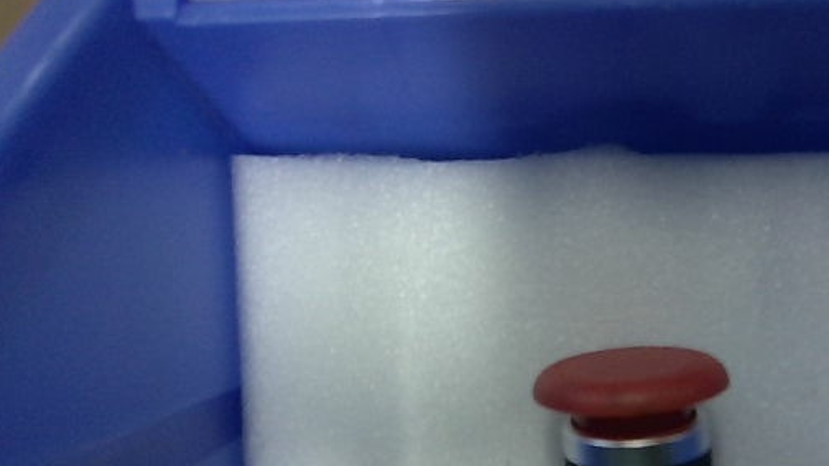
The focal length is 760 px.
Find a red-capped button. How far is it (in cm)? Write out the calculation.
Pixel: (652, 386)
Edge pixels: (545, 405), (727, 375)
Size in pixels = sqrt((727 - 545)**2 + (405 - 375)**2) = 184 px
Physical size ~ 3.5 cm
Distance = focal length * physical size / size in pixels = 760 * 3.5 / 184 = 14.5 cm
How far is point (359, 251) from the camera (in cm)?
17.2
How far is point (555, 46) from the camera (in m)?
0.143
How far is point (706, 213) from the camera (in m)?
0.170
